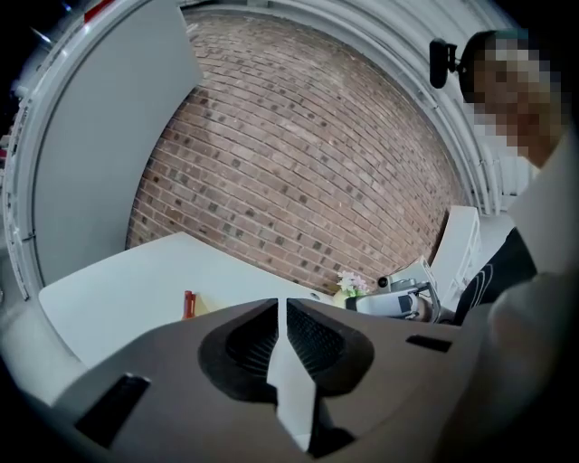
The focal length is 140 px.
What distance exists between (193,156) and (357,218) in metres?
0.913

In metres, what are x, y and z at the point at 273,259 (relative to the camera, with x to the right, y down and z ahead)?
(-0.079, 0.148, 0.680)

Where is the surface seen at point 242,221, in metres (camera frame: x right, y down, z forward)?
(-0.218, -0.047, 0.621)

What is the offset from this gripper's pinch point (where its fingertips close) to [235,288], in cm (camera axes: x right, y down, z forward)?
(-19.2, 14.6, 31.9)

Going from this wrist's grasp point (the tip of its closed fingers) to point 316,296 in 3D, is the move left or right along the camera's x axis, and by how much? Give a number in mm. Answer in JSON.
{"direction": "right", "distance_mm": 131}

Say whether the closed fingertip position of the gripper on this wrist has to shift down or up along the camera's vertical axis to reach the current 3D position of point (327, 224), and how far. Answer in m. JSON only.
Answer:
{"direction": "up", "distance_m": 0.086}

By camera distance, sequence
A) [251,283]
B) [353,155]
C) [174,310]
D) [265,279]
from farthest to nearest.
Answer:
[353,155] > [265,279] > [251,283] > [174,310]

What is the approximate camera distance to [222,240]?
0.618 metres

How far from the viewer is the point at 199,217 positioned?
0.581m

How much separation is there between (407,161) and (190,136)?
1.341 m

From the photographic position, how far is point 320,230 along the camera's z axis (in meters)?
0.693

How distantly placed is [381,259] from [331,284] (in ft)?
1.278

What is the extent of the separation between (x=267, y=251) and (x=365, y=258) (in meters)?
0.602

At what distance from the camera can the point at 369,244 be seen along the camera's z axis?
0.765 m

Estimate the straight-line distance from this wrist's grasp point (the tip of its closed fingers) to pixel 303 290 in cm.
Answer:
60.6

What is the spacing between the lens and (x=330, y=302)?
0.657 m

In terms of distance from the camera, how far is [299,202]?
65.0 cm

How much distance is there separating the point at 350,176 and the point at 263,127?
51.1 centimetres

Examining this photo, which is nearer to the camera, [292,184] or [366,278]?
[292,184]

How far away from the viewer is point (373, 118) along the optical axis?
63.1 centimetres

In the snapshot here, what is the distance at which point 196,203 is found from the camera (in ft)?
1.865

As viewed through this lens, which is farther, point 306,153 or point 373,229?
point 373,229

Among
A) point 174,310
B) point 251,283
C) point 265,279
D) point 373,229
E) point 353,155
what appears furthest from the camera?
point 373,229

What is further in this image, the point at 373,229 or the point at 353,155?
the point at 373,229

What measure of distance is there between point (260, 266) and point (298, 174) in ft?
1.626

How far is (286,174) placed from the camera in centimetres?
61.6

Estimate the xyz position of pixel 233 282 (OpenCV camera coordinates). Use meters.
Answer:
(-0.200, 0.187, 0.456)
